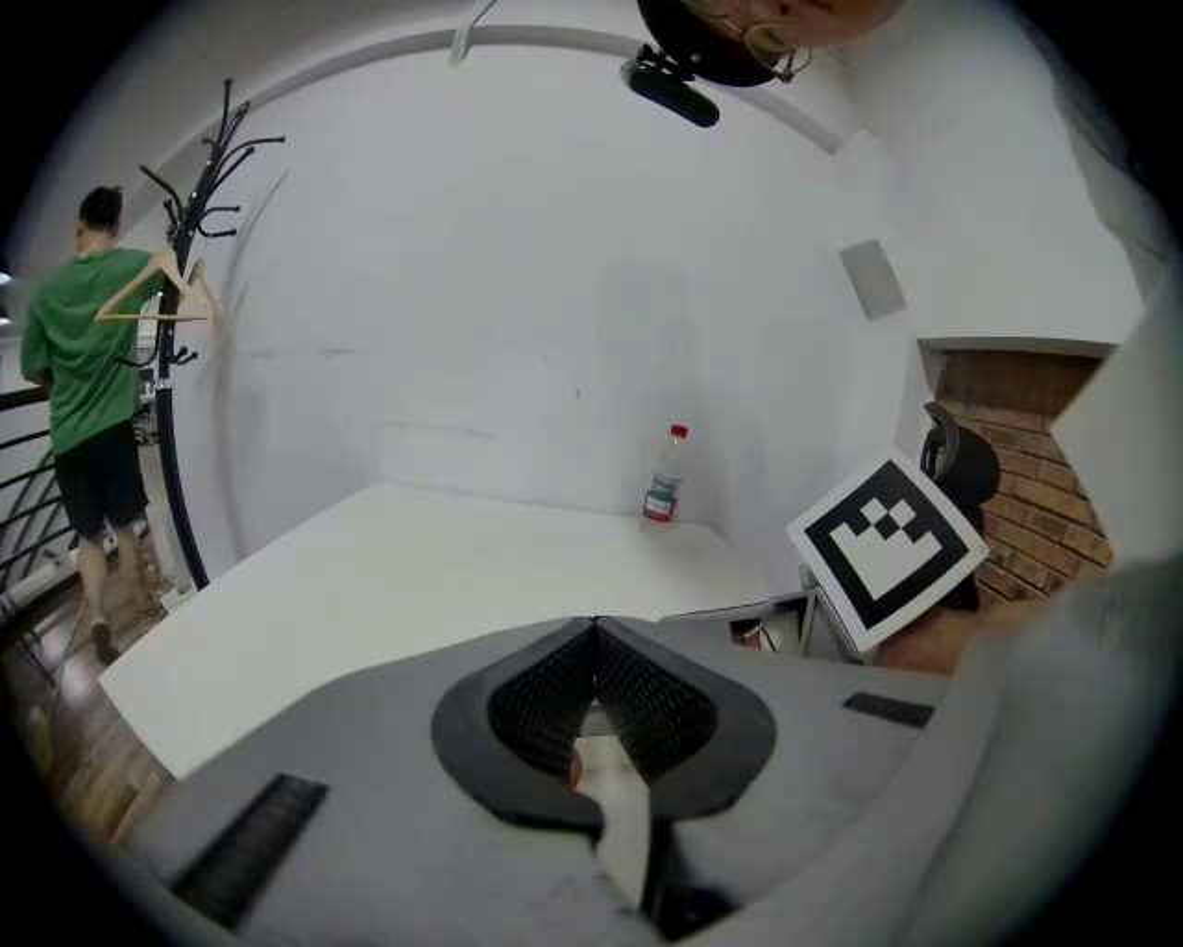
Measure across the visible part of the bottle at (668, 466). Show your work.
Physical size ≈ 19.4 cm
Edge pixels: (656, 520), (677, 426)
Size in the image = sqrt((677 - 656)^2 + (520 - 426)^2) = 96 px
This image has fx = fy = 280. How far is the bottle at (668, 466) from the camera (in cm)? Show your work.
Depth = focal length * physical size / size in the image = 280 * 19.4 / 96 = 56.6 cm
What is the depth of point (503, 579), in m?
0.37
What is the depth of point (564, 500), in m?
0.65
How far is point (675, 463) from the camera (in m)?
0.55
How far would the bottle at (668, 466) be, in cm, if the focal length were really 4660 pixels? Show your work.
Depth = focal length * physical size / size in the image = 4660 * 19.4 / 96 = 941.7 cm
